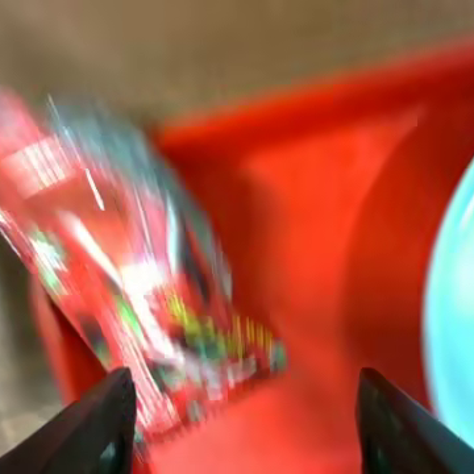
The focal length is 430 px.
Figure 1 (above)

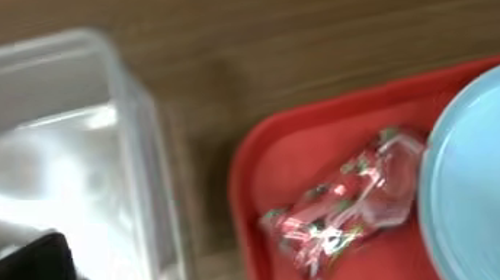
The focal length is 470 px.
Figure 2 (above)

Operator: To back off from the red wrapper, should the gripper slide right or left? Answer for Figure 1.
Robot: right
